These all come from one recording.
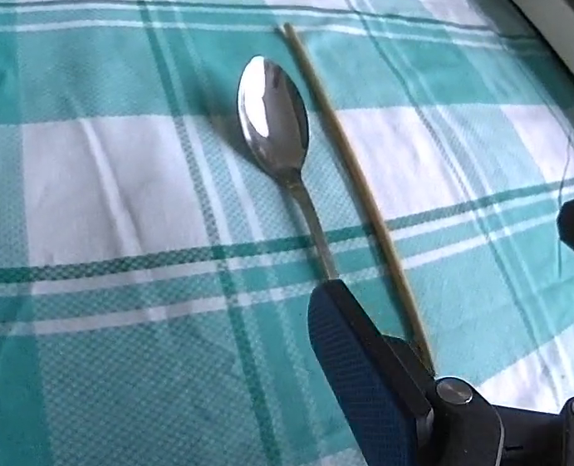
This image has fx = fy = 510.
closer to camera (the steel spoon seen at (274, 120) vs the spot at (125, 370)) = spot at (125, 370)
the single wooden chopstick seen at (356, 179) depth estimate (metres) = 0.28
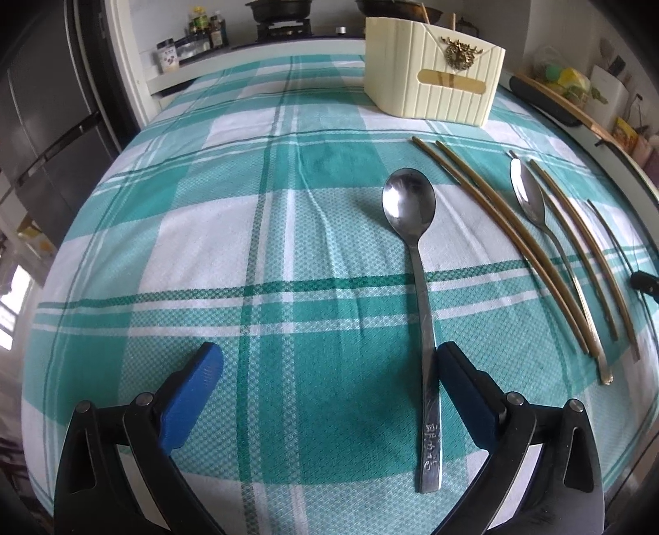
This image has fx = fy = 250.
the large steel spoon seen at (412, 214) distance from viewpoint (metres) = 0.15
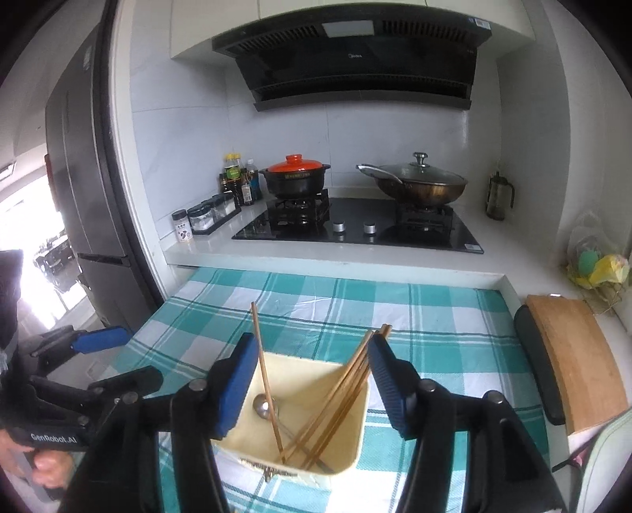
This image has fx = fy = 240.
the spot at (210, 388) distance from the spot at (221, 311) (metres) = 0.50
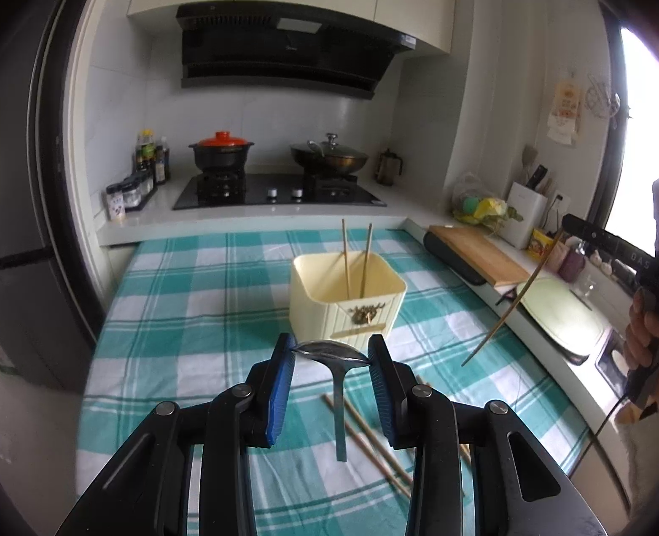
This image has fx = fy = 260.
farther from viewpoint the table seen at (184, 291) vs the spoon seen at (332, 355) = table
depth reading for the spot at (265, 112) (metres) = 1.03
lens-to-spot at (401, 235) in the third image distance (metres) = 0.66
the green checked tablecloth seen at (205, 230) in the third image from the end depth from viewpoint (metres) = 0.16
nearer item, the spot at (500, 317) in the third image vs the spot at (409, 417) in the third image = spot at (409, 417) in the third image
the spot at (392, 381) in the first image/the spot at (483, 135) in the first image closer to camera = spot at (392, 381) in the first image
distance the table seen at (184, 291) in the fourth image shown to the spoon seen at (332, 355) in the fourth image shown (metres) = 0.49
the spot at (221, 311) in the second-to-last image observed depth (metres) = 0.54
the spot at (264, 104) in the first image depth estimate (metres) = 0.25
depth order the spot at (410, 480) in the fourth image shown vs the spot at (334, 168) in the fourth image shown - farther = spot at (334, 168) in the fourth image shown
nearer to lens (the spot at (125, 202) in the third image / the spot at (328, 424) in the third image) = spot at (328, 424) in the third image
